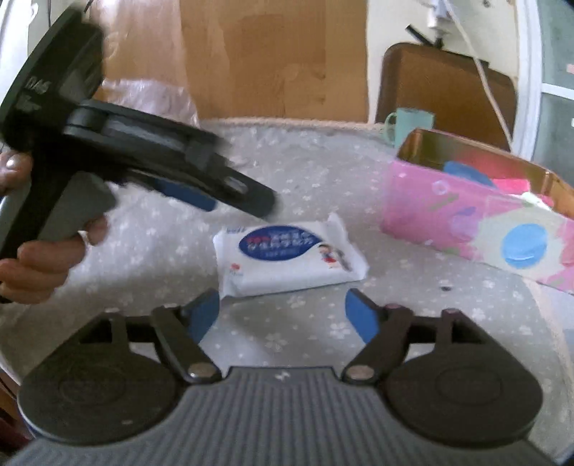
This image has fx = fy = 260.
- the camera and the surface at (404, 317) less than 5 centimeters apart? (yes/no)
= No
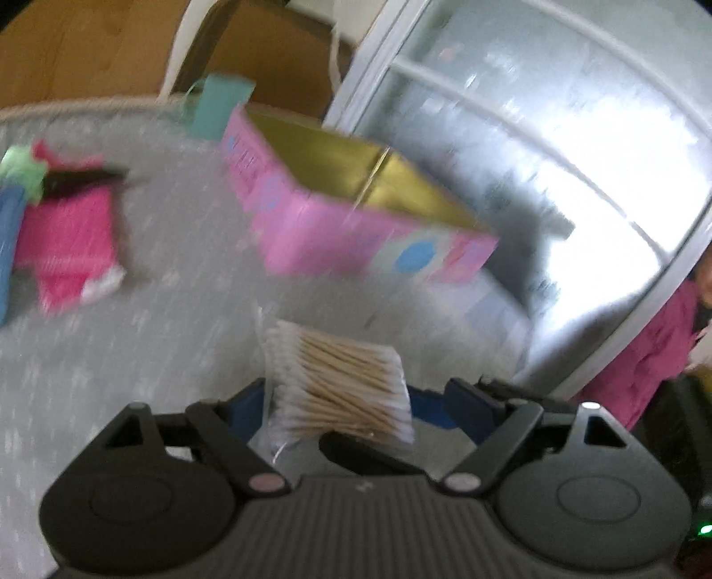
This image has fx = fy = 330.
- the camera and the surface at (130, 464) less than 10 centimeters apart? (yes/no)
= Yes
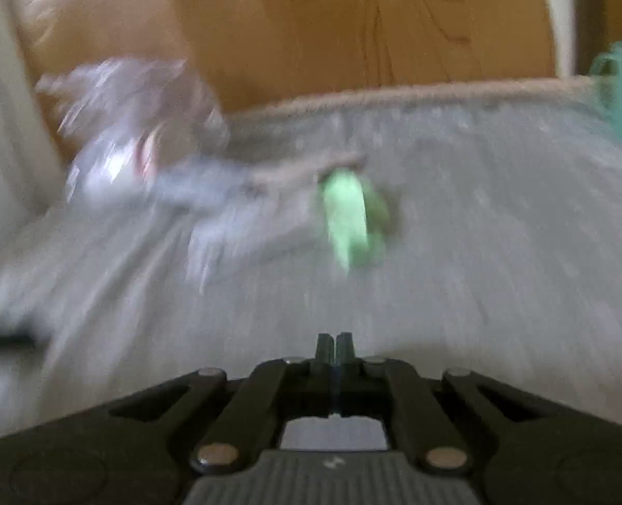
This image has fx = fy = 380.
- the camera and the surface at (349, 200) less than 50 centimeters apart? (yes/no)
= Yes
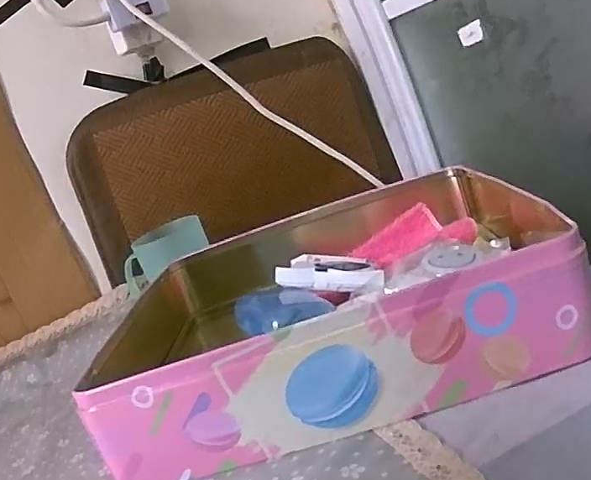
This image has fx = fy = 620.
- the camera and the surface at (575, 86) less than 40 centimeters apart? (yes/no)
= No
